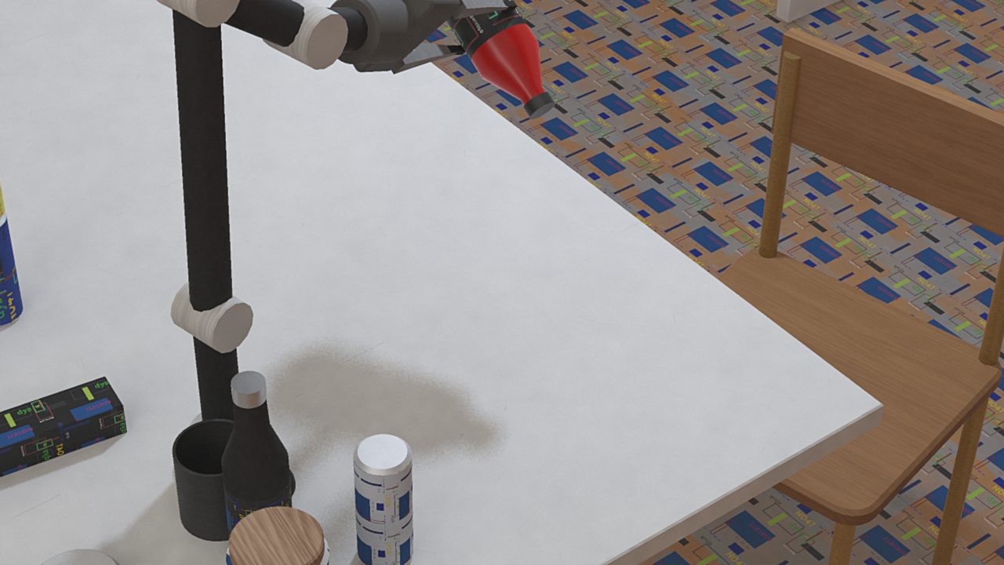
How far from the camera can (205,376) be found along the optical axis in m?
1.869

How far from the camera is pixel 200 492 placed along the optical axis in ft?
5.980

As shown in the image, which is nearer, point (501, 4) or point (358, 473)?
point (358, 473)

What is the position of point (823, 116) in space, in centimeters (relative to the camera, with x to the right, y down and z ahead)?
(46.0, -23.7, 280.1)

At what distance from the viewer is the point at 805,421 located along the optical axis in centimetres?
200.6

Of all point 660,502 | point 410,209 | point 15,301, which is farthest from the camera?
point 410,209

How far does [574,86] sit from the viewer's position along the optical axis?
4.187m

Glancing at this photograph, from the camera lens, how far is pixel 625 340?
209.9 cm

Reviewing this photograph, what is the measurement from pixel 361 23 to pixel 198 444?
43.6 centimetres

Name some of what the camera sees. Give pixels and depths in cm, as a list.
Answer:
- bottle [253,453]: 172.1 cm

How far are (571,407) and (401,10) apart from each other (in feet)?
1.515

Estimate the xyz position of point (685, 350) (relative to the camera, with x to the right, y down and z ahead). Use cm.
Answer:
(19.6, 7.2, 208.9)

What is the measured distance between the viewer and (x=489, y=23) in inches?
77.41

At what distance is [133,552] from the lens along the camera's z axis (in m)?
1.850

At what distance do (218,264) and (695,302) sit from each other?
597mm

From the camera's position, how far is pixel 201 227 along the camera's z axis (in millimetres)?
1759

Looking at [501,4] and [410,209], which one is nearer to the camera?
[501,4]

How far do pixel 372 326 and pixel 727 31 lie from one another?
7.958ft
